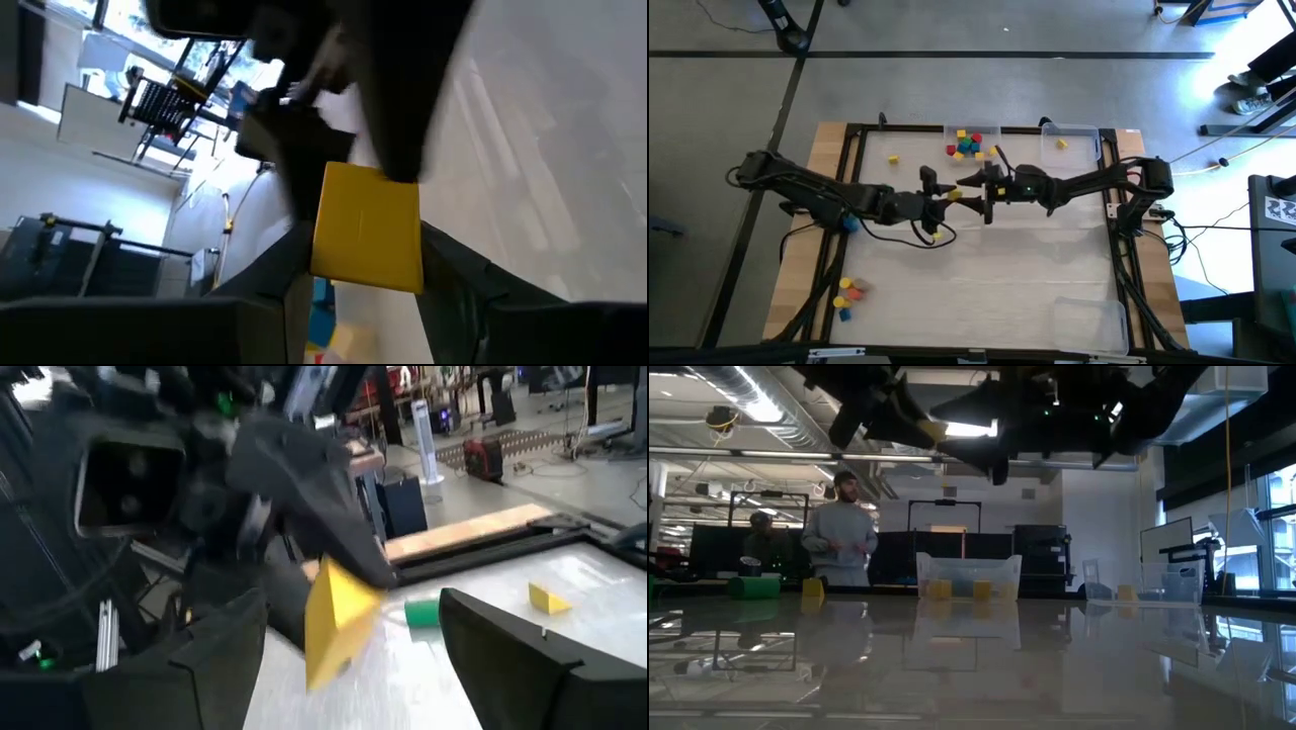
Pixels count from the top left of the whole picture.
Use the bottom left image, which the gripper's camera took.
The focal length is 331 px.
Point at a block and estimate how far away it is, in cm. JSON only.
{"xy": [338, 617], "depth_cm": 10.8}
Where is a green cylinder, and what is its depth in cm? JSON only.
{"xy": [425, 612], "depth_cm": 41.0}
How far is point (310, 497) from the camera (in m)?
0.129
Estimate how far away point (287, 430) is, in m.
0.129
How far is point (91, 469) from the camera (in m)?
0.119
